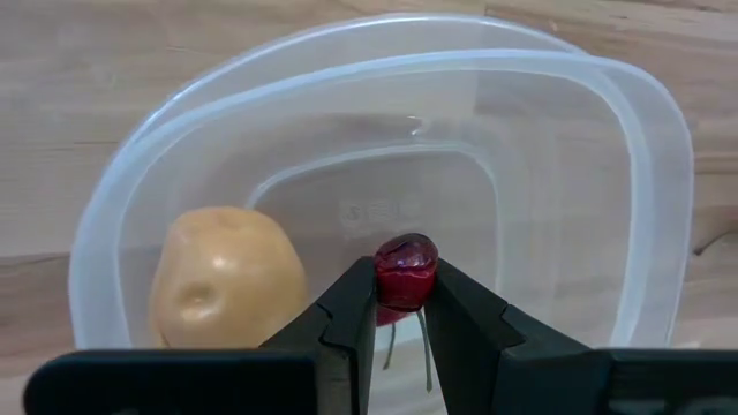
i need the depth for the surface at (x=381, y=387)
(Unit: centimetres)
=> 16.8
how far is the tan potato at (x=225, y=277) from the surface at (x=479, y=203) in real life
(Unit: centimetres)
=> 10.4
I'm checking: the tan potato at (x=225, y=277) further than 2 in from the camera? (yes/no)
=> Yes
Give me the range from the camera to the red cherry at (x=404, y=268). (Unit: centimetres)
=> 9.5
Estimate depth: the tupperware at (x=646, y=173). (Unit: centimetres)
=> 17.1
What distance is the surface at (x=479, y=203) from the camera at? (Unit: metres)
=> 0.153
